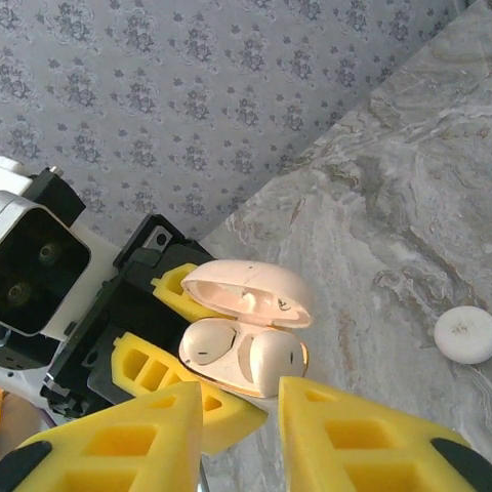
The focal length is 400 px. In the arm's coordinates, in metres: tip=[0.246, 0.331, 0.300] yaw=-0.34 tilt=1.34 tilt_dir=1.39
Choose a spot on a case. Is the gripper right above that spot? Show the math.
Case: at (240, 354)
Going straight down, the gripper lands: below the image
Error right in the image ≈ -0.017 m
Error up in the image ≈ 0.032 m
Image right, in the arm's axes = (cos(yaw), sin(yaw)) = (cos(-0.34), sin(-0.34)) = (0.943, -0.333)
Image up, in the arm's axes = (-sin(yaw), cos(yaw)) = (0.333, 0.943)
Move = error right × image right + error up × image up = -0.017 × (0.943, -0.333) + 0.032 × (0.333, 0.943) = (-0.005, 0.036) m
Target = tip + move = (0.246, 0.331) + (-0.005, 0.036) = (0.241, 0.367) m
Length of the move = √((-0.005)² + 0.036²) = 0.036 m
Lined up (within 0.02 m)? 0.036 ≥ 0.02, so no
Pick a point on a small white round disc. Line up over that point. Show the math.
Small white round disc: at (467, 334)
Going straight down, the gripper lands: below the image
Error right in the image ≈ 0.054 m
Error up in the image ≈ 0.148 m
Image right, in the arm's axes = (cos(yaw), sin(yaw)) = (cos(-0.34), sin(-0.34)) = (0.943, -0.333)
Image up, in the arm's axes = (-sin(yaw), cos(yaw)) = (0.333, 0.943)
Move = error right × image right + error up × image up = 0.054 × (0.943, -0.333) + 0.148 × (0.333, 0.943) = (0.100, 0.122) m
Target = tip + move = (0.246, 0.331) + (0.100, 0.122) = (0.346, 0.453) m
Length of the move = √(0.100² + 0.122²) = 0.158 m
Already lined up (within 0.02 m)? 0.158 ≥ 0.02, so no
